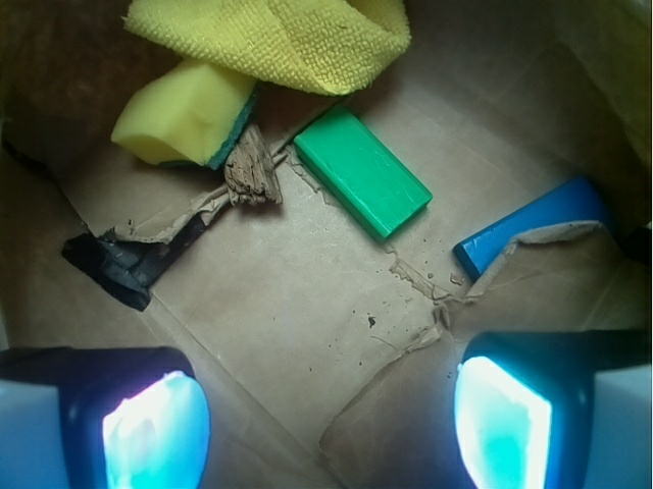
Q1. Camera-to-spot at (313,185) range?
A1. 16.1 centimeters

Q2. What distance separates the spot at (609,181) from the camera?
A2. 13.0 centimeters

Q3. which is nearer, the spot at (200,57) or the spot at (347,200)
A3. The spot at (200,57)

